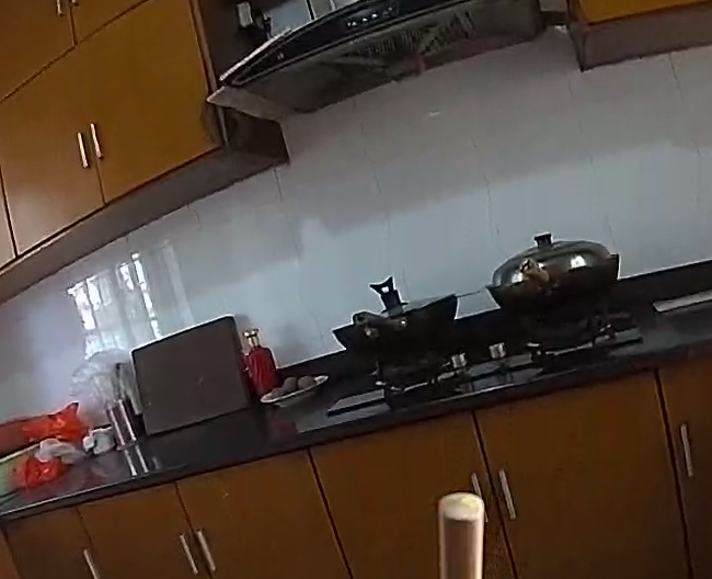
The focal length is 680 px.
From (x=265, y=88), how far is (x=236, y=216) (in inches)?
20.80

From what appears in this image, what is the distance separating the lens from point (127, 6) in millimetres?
1731

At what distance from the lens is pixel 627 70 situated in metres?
1.683

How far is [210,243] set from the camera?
6.927 ft

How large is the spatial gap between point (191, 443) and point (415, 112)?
3.630ft

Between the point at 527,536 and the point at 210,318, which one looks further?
the point at 210,318

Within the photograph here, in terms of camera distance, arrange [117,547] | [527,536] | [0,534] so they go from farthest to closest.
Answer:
[0,534] → [117,547] → [527,536]

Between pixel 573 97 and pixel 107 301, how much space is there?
162.5 centimetres

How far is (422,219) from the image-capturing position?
6.180 feet

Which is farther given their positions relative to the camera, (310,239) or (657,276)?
(310,239)

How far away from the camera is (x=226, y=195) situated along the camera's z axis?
2.084m

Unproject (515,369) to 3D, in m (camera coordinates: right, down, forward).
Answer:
(0.330, 0.162, 1.367)

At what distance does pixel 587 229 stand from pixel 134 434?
156.4 cm

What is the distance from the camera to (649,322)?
1443mm

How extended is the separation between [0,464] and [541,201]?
1953mm

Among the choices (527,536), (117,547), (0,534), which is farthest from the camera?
(0,534)

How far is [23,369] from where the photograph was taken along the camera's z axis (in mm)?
2431

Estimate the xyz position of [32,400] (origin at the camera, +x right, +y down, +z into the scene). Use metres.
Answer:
(-1.284, 0.363, 2.419)

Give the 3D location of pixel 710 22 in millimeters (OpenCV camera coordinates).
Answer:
(806, -702, 1393)

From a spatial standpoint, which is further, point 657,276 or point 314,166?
point 314,166

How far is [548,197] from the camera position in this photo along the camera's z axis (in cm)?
177.0

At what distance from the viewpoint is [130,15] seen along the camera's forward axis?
1.727 meters

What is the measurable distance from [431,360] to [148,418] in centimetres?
105.2
